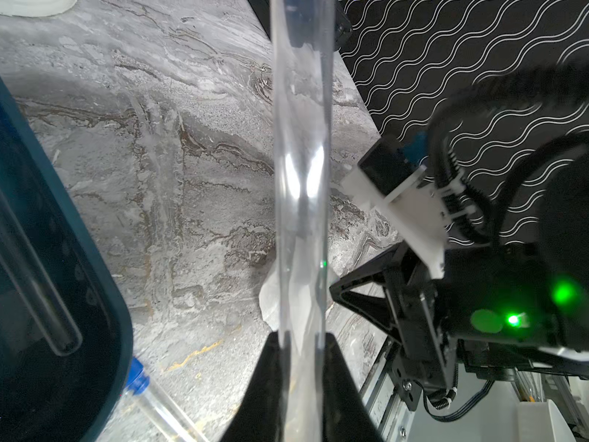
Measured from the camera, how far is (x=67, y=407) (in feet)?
0.488

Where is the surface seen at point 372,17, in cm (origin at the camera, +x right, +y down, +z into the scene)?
(19.0, -46.2, 57.1)

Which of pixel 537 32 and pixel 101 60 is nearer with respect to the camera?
pixel 101 60

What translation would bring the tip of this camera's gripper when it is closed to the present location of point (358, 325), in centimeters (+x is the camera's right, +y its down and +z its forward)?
(8.4, 8.8, 24.5)

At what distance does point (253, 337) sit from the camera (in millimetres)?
246

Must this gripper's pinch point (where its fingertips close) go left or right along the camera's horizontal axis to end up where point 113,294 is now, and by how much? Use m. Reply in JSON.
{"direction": "left", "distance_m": 0.099}

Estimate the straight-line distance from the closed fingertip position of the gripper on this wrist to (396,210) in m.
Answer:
0.122

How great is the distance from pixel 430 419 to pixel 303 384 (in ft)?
1.320

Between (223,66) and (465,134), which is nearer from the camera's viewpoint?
(223,66)

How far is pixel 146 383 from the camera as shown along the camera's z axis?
0.181m

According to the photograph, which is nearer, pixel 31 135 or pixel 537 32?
pixel 31 135

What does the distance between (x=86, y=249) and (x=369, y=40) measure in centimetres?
69.8

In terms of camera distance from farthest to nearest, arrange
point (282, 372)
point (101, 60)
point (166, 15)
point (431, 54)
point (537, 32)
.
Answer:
point (431, 54) → point (537, 32) → point (166, 15) → point (101, 60) → point (282, 372)

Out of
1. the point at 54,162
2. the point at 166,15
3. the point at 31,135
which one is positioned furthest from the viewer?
the point at 166,15

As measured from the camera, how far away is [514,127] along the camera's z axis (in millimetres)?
462

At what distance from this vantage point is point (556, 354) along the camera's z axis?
14.3 centimetres

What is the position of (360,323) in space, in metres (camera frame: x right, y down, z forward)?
(0.092, 0.132, 0.346)

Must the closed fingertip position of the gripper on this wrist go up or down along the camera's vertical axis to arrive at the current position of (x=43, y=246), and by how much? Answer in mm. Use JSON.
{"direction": "up", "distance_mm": 31}

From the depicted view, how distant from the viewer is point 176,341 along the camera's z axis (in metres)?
0.205

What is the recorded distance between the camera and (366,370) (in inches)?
12.84

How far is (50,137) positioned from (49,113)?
0.066ft

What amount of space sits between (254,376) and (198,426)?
0.559 feet

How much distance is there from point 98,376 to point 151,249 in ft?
0.299

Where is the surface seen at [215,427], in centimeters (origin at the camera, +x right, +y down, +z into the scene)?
(-6.2, 15.2, 20.5)

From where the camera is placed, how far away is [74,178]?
0.634ft

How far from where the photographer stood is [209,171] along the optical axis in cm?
26.7

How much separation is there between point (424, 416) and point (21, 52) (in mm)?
572
